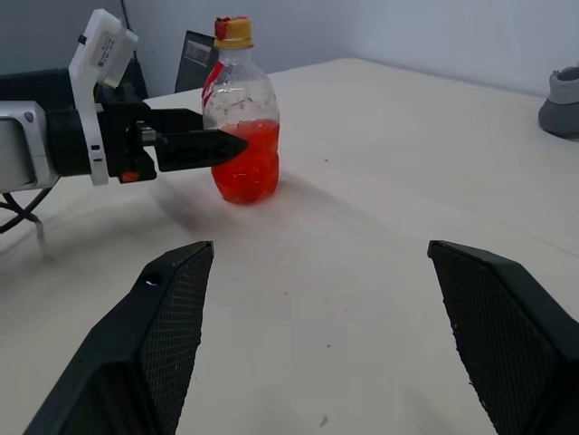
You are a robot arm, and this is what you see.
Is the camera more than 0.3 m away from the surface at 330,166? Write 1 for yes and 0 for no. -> 1
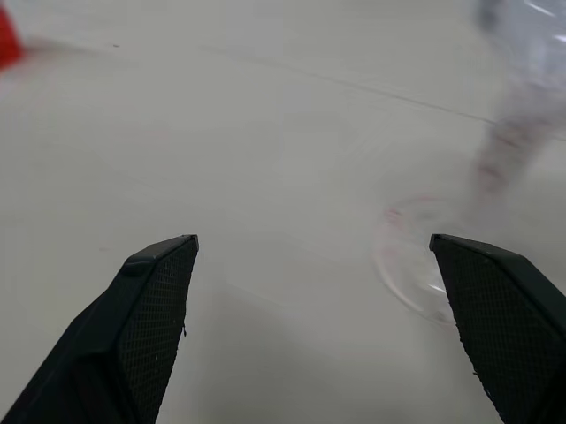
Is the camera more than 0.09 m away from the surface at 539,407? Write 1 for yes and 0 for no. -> 0
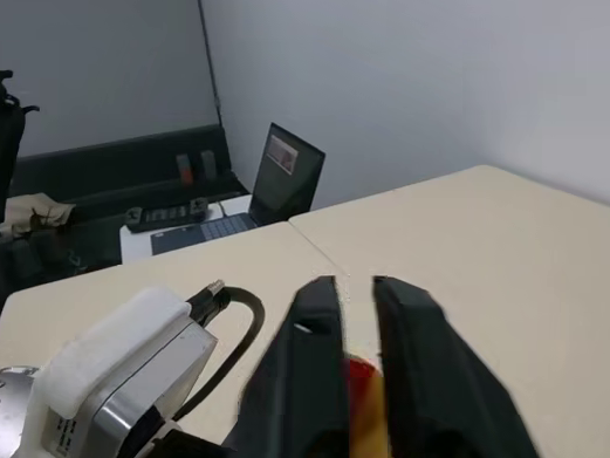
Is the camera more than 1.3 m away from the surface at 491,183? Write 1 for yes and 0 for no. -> 0
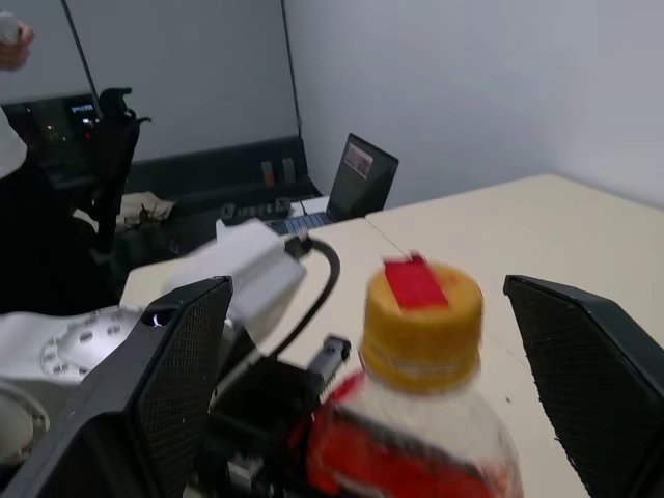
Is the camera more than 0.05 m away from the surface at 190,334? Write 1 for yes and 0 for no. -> 1
